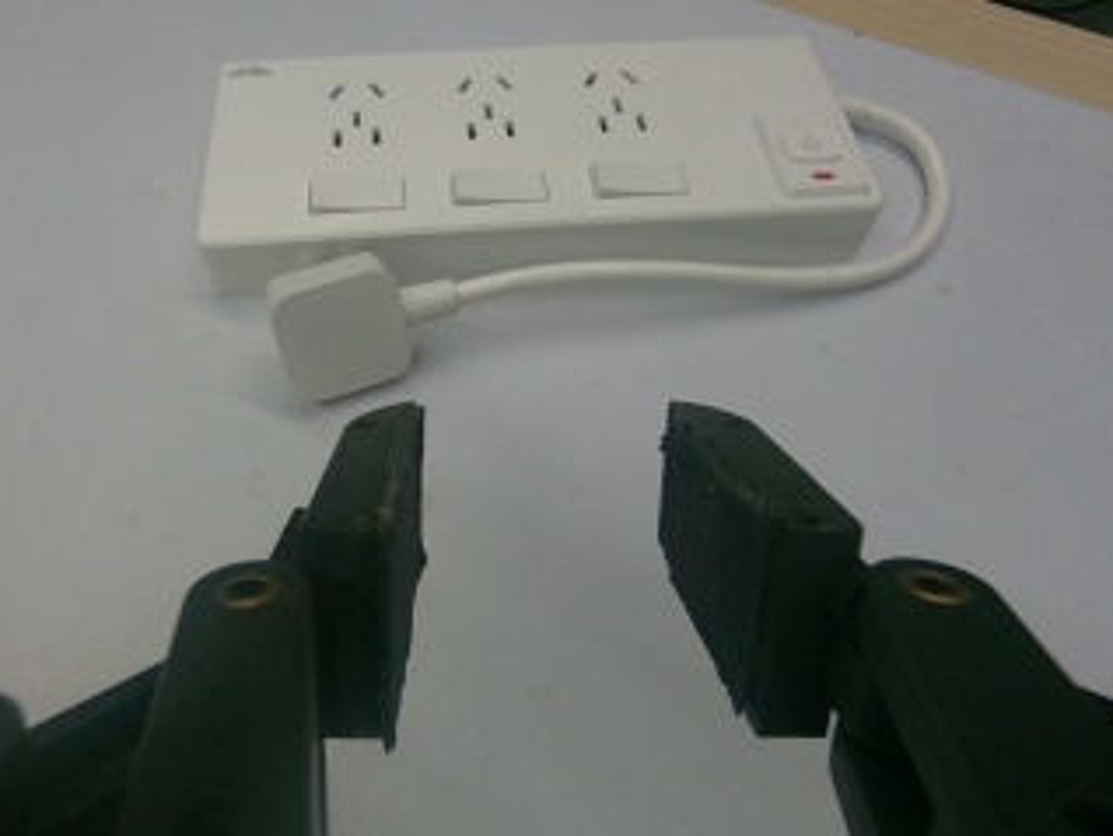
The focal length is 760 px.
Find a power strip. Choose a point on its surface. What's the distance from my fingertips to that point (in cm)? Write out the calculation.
Where the fingertips would meet: pixel (534, 463), depth ≈ 11.2 cm
Power strip: pixel (509, 159), depth ≈ 24.3 cm
Ahead = object depth − fingertip depth = 24.3 − 11.2 = 13.1 cm
Right of the fingertips ≈ 0.2 cm
Down from the fingertips ≈ -9.0 cm
Distance = √(ahead² + right² + down²) = √(13.1² + 0.2² + (-9.0)²) = 15.9 cm
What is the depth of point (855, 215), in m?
0.24
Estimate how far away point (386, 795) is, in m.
0.17
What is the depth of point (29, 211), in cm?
26.5
